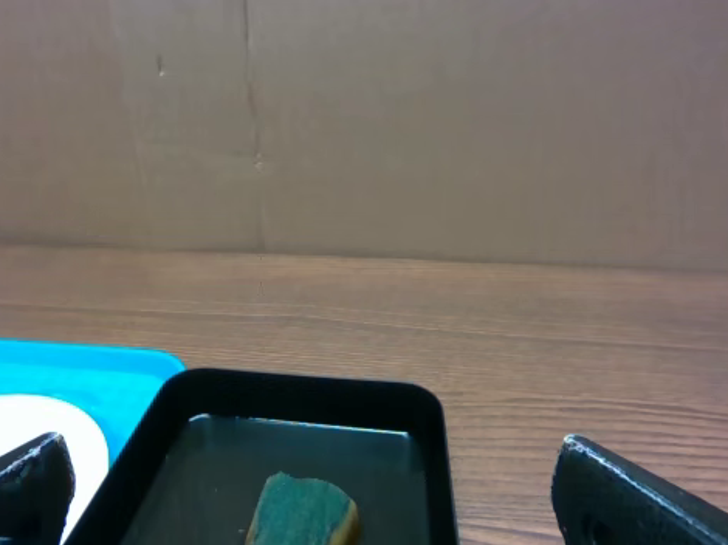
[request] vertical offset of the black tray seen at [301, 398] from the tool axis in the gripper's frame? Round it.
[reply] down: 6 inches
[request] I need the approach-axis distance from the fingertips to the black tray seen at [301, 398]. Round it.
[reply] 8 inches
